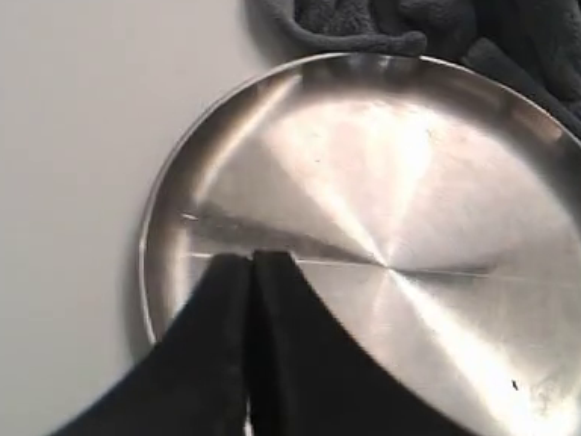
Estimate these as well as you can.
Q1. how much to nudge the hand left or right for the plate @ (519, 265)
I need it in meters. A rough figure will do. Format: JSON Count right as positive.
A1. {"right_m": 0.14}

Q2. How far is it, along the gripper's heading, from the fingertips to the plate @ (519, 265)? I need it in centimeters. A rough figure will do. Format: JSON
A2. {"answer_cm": 24}

